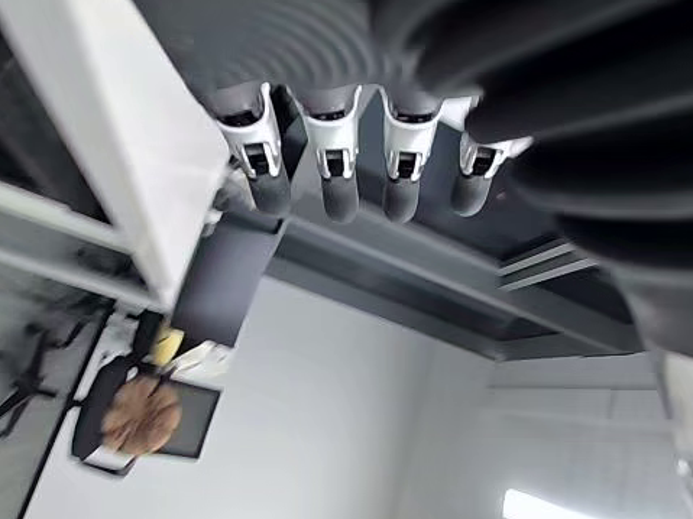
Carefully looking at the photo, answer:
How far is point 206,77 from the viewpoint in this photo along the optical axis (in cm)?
9.2

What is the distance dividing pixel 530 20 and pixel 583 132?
0.65 inches

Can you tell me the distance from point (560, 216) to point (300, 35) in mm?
52

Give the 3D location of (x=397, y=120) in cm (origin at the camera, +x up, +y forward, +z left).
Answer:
(4.9, 15.3, -1.8)

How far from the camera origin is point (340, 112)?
0.156 meters

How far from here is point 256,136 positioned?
0.132m

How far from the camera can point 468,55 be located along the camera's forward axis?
0.056 metres

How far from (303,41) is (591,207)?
0.171ft

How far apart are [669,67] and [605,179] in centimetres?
1.7

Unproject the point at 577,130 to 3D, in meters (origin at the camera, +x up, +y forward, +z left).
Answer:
(0.017, 0.056, -0.031)

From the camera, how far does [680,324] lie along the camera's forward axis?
0.209 feet

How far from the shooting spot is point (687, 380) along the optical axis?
0.071 metres

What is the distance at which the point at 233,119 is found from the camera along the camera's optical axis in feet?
0.405

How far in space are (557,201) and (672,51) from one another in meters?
0.025

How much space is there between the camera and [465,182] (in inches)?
7.40

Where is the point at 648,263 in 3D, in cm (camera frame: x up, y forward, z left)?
(-0.1, 6.0, -4.5)

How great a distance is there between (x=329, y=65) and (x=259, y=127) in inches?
2.28

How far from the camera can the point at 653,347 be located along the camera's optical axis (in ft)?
0.238
